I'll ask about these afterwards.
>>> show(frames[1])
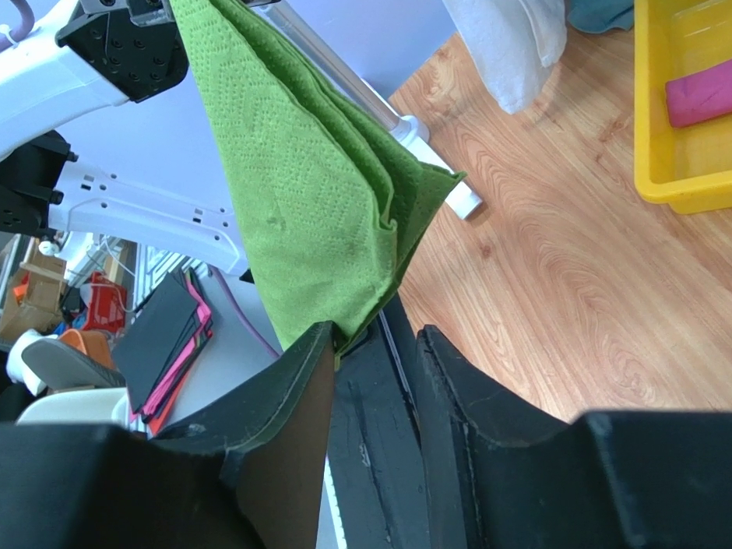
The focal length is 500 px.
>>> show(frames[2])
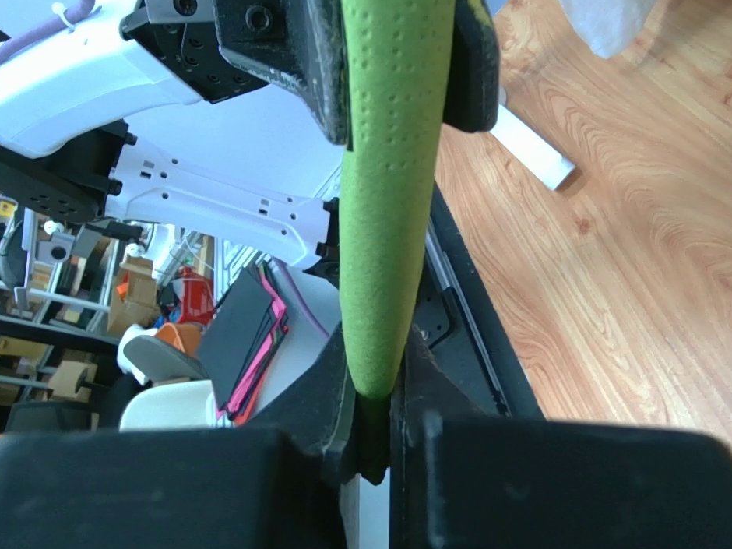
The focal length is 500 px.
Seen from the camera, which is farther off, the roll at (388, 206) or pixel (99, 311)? pixel (99, 311)
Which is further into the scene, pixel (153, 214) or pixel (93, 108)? pixel (153, 214)
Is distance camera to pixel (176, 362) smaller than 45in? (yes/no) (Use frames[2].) no
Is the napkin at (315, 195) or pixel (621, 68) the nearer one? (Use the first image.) the napkin at (315, 195)
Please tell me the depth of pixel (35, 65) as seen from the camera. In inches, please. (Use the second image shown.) approx. 11.6in
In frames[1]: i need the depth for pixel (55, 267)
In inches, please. approx. 143.4in
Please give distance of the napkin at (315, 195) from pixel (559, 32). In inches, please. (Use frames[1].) approx. 17.7in
